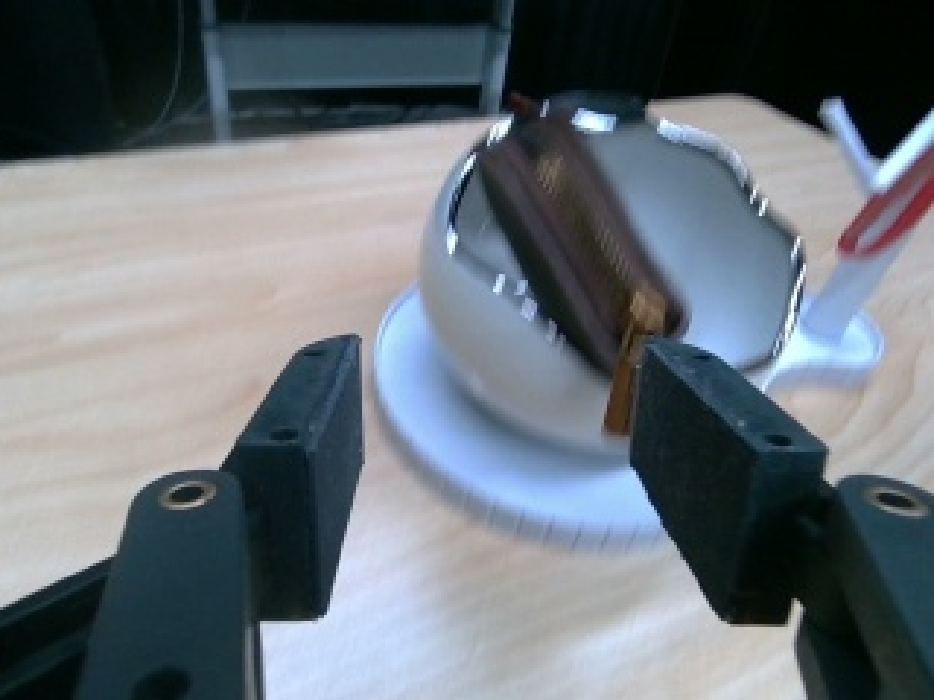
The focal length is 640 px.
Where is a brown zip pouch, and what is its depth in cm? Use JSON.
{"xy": [602, 293], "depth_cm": 17.4}
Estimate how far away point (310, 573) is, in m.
0.075
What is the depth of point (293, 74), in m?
1.586
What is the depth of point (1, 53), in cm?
139.3
